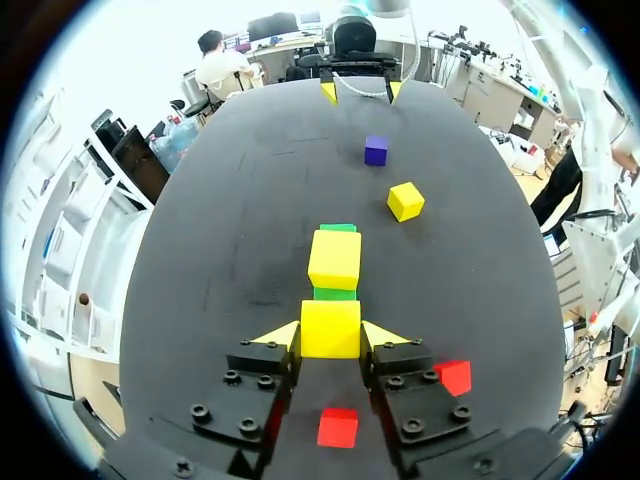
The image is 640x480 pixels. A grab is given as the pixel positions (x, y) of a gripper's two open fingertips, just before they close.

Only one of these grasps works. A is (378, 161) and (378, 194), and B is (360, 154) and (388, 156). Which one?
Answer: B

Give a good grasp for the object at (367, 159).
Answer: [[357, 153], [392, 156]]

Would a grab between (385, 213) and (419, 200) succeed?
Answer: Yes

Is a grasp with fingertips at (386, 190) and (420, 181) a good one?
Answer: No

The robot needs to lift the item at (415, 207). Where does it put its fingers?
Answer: [[373, 201], [431, 215]]

